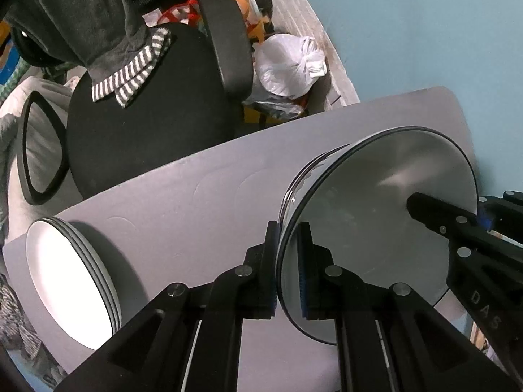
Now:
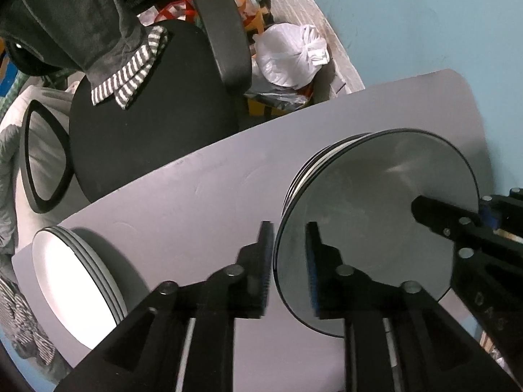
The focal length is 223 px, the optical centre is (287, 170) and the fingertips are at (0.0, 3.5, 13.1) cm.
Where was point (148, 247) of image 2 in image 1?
[146, 243]
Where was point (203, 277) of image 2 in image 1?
[209, 277]
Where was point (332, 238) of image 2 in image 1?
[323, 239]
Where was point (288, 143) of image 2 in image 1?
[286, 149]
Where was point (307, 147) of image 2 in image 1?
[304, 154]
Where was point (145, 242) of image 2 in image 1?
[143, 239]
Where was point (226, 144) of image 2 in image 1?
[227, 148]
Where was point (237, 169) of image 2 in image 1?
[237, 172]
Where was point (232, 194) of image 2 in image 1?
[231, 195]
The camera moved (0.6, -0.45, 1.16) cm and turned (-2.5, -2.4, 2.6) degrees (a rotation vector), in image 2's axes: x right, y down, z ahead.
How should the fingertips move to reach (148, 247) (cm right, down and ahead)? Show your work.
In image 1: (146, 243)
Lens distortion: significant, but it mostly cancels in the depth
With the camera's turn undone = (146, 243) rotated by (2.5, 2.4, -2.6) degrees = (164, 237)
Disparity in x = 164 − 148 = 16 px
Pixels from centre = 164 − 287 = -123 px
Depth = (focal length × move right − pixels from centre × move ahead) ÷ disparity = (223 × 0.6 − (-123) × 1.16) ÷ 16 = (133.8 − (-142.68)) ÷ 16 = 276.48 ÷ 16 = 17.3 cm
Right of the camera ≈ -13.2 cm
Down from the camera ≈ 7.3 cm
Offset = (right, down, depth) − fingertips = (-13.2, 7.3, 17.3) − (0.0, 3.5, 13.1) = (-13.2, 3.8, 4.2) cm
If I closed now, would that point be between the fingertips? no
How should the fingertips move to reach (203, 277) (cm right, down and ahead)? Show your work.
In image 1: (209, 277)
Lens distortion: too large to triangulate
Depth by eye ≈ 18.4 cm
Right of the camera ≈ -8.0 cm
Down from the camera ≈ 10.2 cm
Offset = (right, down, depth) − fingertips = (-8.0, 10.2, 18.4) − (0.0, 3.5, 13.1) = (-8.0, 6.7, 5.3) cm
If I closed now, would that point be between the fingertips? no
